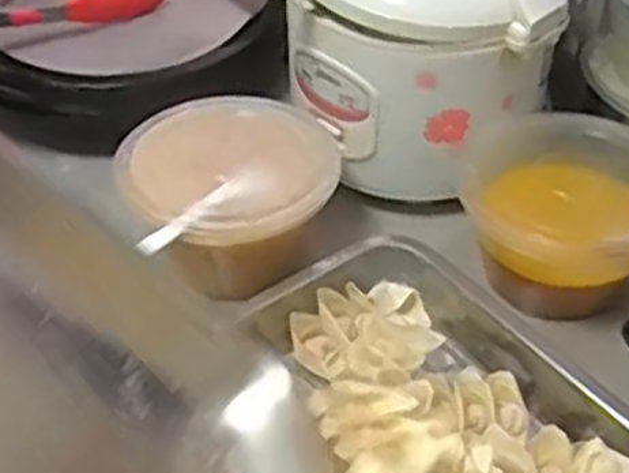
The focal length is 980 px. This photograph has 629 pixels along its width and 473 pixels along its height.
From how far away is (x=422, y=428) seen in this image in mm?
565

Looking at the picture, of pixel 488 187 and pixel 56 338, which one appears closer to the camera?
pixel 56 338

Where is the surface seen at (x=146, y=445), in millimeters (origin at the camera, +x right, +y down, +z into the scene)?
(-88, 109, 525)

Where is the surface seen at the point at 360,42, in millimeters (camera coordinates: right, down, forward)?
(35, -149, 746)

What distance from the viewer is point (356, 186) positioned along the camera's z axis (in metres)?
0.830

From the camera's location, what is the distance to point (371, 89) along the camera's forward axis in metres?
0.762

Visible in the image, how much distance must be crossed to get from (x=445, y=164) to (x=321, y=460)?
32.6 centimetres

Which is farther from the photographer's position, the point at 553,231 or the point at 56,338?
the point at 553,231

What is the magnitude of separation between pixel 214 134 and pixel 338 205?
0.428 ft

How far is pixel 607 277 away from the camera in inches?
27.68

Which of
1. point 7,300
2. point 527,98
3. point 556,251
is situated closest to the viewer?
point 7,300

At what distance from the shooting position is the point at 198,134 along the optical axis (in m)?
0.780

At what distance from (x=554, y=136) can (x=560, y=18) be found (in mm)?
96

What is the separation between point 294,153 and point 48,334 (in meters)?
0.321

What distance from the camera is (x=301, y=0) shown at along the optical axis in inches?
30.34

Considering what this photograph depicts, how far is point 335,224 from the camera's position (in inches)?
33.44

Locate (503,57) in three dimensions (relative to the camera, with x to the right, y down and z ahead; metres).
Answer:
(0.145, -0.138, 0.744)

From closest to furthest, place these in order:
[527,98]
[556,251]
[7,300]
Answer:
[7,300], [556,251], [527,98]

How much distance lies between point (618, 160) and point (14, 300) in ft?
1.527

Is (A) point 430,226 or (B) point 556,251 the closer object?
(B) point 556,251

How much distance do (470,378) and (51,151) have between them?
0.462m

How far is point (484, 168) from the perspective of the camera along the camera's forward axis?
803 millimetres

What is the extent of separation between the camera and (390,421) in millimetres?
575
